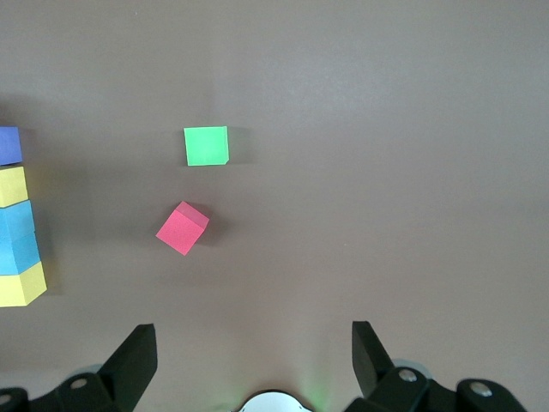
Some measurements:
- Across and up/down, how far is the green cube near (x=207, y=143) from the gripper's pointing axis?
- 9.6 centimeters left and 11.8 centimeters up
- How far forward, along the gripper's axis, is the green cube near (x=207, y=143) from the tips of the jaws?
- roughly 38.0 centimeters
